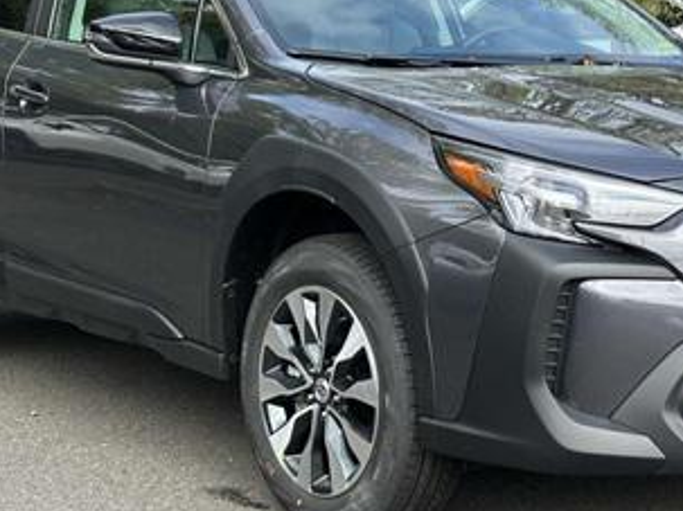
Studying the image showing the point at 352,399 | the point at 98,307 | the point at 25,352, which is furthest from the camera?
the point at 25,352

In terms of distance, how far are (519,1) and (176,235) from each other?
1431 millimetres

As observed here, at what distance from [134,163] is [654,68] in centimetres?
163

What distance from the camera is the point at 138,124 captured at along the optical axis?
505 centimetres

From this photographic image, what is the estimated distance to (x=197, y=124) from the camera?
4844mm

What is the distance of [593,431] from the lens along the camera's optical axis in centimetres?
392

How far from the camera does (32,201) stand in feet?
18.1

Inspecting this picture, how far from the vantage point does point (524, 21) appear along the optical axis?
17.6 feet

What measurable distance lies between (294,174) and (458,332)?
0.71m

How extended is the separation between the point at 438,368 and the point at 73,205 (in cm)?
169

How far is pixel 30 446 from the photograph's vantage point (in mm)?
5411

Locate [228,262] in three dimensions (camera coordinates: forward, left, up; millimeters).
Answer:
(4748, 313, -18)

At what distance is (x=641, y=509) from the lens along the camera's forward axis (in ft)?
15.7

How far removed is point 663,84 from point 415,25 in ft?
2.58

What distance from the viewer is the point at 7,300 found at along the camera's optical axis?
229 inches

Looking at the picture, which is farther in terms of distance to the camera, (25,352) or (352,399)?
(25,352)

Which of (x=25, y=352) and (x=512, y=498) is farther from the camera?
(x=25, y=352)

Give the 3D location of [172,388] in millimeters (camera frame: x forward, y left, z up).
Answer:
(6153, 606, -476)

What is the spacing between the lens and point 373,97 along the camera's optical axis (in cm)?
441

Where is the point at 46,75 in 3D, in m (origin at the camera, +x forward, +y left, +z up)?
(5.48, 0.95, 0.58)

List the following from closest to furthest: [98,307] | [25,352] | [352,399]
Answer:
[352,399], [98,307], [25,352]

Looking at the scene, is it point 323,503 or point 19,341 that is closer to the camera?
point 323,503

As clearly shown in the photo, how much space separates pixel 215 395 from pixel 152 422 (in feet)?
1.30
